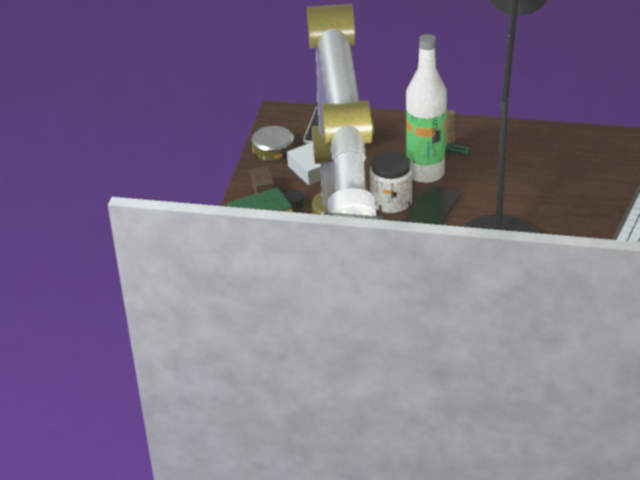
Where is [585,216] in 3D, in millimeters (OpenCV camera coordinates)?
(501, -44, 2540)

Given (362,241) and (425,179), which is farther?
(425,179)

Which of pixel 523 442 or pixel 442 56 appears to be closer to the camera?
pixel 523 442

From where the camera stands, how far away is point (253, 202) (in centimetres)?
255.1

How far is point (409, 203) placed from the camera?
8.439 feet

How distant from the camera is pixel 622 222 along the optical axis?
249.9 cm

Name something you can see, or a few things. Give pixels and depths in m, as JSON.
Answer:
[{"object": "cap", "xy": [295, 198], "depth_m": 2.586}, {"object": "block", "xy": [261, 179], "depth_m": 2.602}]

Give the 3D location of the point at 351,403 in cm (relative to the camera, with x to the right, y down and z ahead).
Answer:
(5.0, 26.0, 214.5)

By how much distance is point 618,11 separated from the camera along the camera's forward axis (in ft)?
16.55

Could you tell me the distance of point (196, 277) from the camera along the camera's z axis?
2.04m

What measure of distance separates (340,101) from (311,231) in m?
0.33

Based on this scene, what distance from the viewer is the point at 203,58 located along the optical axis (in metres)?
4.89

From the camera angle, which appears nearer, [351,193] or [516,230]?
[351,193]

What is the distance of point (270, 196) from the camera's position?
8.411 ft

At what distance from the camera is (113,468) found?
3.35 m

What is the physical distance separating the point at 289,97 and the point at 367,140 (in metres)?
2.50

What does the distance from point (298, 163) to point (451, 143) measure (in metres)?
0.32

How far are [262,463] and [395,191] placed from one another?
1.919 feet
